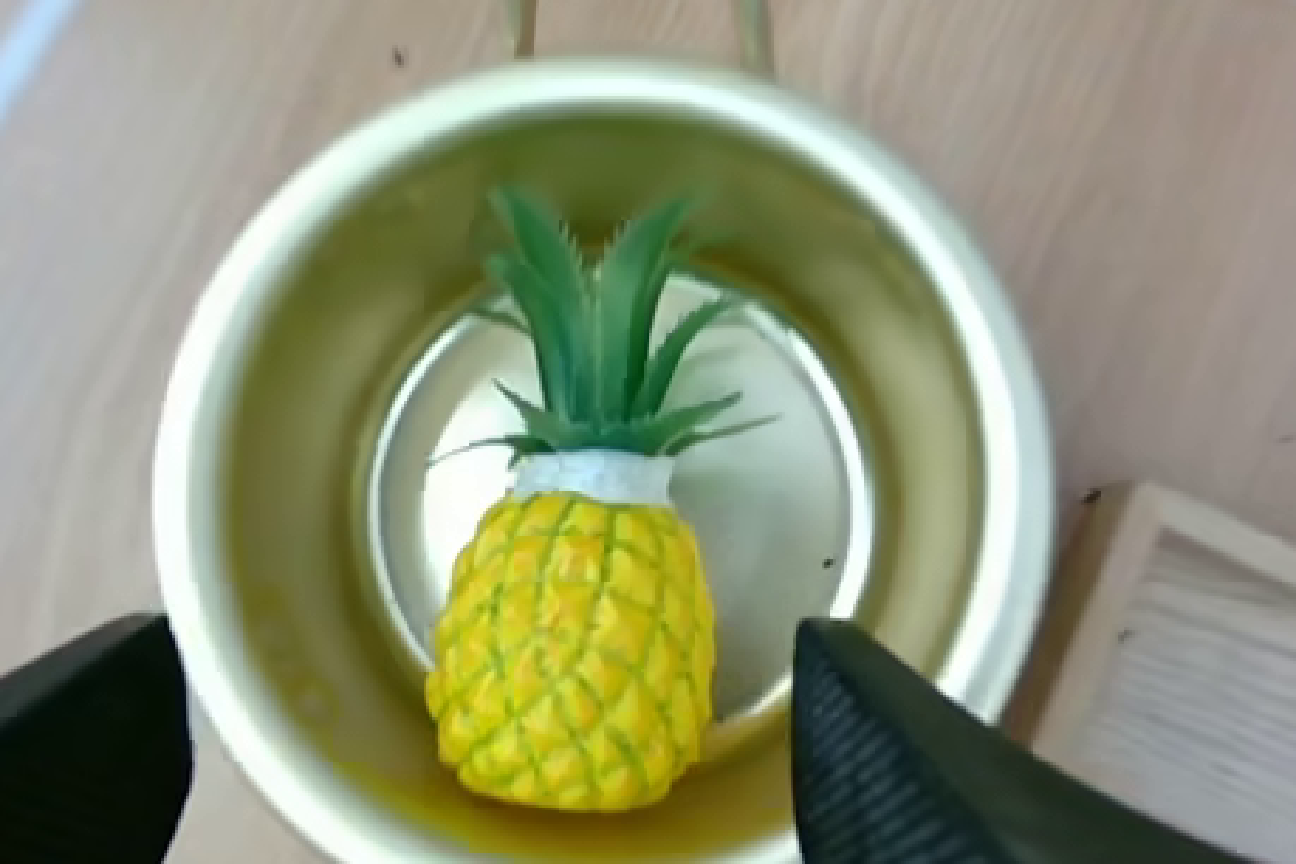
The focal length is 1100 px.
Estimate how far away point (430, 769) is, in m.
0.220
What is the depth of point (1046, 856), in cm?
6.6
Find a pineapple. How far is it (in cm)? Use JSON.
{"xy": [577, 636], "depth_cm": 21.1}
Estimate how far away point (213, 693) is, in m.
0.209
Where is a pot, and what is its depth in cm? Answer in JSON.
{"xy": [351, 546], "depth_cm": 26.5}
